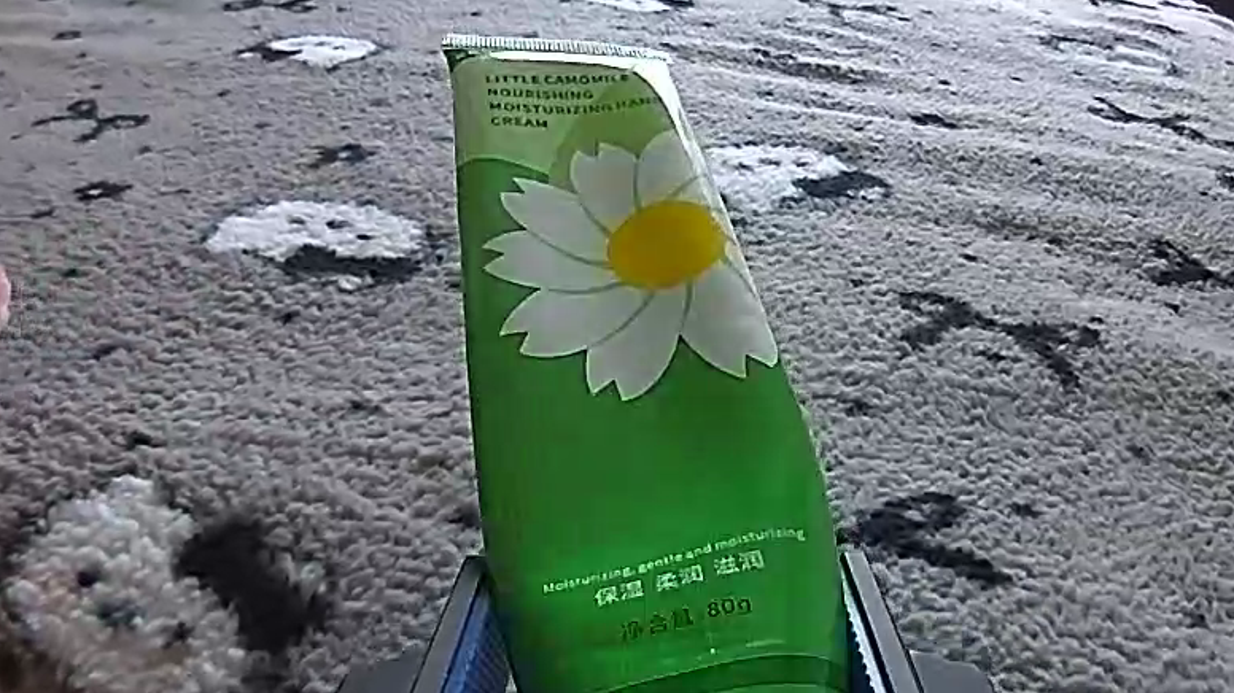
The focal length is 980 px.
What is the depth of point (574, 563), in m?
0.107
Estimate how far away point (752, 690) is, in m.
0.093
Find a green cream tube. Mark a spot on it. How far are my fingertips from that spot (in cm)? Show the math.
Where the fingertips would meet: pixel (662, 615), depth ≈ 12.9 cm
Green cream tube: pixel (643, 415), depth ≈ 12.1 cm
Ahead = object depth - fingertip depth = 12.1 - 12.9 = -0.8 cm
Right of the fingertips ≈ -0.2 cm
Down from the fingertips ≈ -2.8 cm
Total distance = √(ahead² + right² + down²) = √((-0.8)² + (-0.2)² + (-2.8)²) = 2.9 cm
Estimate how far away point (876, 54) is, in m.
0.641
